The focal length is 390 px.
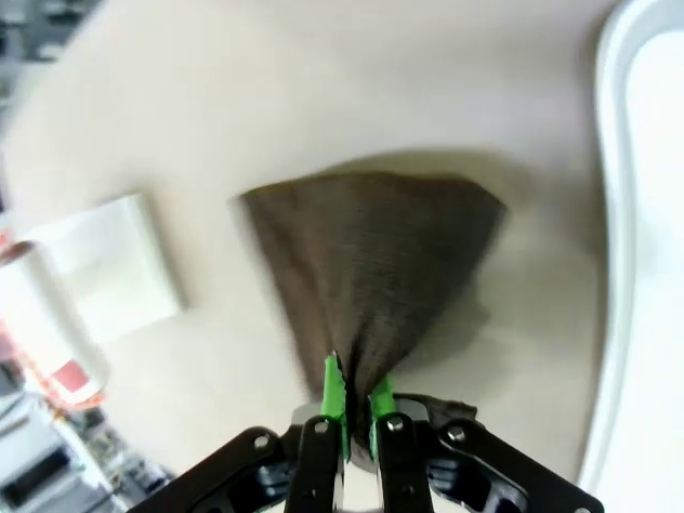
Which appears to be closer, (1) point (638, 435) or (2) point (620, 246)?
(2) point (620, 246)

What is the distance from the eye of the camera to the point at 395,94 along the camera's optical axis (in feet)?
0.55

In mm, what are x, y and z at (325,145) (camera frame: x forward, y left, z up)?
(194, 8, 56)

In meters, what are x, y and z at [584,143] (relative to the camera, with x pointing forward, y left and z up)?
(0.135, -0.098, 0.046)

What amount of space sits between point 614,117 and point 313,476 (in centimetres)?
14.1

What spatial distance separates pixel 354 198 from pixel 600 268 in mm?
114

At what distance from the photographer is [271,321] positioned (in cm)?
26.5

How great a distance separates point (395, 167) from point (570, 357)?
0.421ft

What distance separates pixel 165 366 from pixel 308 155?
11.90 inches

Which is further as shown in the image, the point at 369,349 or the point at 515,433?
the point at 515,433

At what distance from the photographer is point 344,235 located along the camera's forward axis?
0.540 feet

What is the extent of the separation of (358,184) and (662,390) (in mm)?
188

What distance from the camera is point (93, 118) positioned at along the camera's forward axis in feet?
0.94

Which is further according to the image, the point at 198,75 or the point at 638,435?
the point at 198,75

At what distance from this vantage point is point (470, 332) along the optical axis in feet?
0.64

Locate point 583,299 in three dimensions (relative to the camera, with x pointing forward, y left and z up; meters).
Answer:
(0.158, -0.111, -0.019)

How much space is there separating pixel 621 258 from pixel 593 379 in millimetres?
81

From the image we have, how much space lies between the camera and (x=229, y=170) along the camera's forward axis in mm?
231

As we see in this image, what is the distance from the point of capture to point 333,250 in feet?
0.54

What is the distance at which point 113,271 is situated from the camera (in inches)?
11.41

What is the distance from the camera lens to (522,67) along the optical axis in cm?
13.6

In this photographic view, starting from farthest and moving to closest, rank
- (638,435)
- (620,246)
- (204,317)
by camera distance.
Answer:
(204,317), (638,435), (620,246)

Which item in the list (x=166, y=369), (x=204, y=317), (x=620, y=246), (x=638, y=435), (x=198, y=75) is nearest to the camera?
(x=620, y=246)
